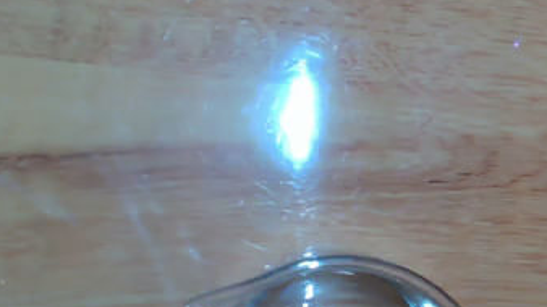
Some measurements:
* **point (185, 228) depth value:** 30.1 cm
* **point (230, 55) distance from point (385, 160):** 7.7 cm
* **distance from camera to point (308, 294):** 29.4 cm
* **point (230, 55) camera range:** 30.7 cm
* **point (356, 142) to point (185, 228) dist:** 7.9 cm
